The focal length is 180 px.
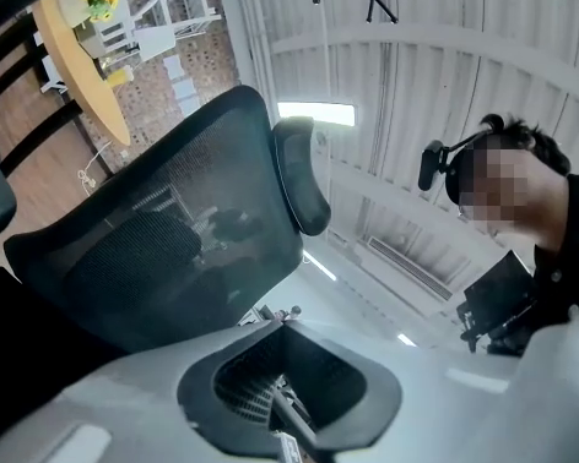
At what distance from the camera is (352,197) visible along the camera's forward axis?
8.440ft

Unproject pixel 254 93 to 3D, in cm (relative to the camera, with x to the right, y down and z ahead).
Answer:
(-6.2, -26.0, 29.4)

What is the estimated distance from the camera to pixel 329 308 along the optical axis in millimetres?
3808

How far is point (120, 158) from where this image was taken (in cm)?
159.5

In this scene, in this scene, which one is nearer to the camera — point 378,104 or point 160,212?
point 160,212

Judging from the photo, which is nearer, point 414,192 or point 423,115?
point 423,115

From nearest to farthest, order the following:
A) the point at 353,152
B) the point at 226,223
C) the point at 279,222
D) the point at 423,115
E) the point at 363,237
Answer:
the point at 226,223 < the point at 279,222 < the point at 423,115 < the point at 353,152 < the point at 363,237

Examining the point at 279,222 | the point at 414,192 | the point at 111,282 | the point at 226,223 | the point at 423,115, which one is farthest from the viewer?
the point at 414,192

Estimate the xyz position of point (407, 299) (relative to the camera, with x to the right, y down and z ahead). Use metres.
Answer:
(1.658, 0.956, 2.310)

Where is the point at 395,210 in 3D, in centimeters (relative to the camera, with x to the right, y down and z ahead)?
(122.1, -23.8, 198.5)

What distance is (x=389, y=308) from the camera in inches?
115.28

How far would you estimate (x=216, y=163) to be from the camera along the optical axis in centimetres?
29.7

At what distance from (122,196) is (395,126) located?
2.156 metres

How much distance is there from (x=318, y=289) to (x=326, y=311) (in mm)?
519

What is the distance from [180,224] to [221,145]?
15.5 centimetres

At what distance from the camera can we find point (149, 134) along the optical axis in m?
1.697

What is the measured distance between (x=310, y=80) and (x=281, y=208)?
2.143m

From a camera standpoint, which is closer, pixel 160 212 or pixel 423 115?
pixel 160 212

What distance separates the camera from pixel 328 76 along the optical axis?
56.96 inches

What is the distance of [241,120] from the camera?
0.983 ft

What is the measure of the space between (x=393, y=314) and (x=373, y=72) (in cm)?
351.3

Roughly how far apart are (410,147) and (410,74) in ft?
2.296

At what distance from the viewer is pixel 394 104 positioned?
4.764 feet
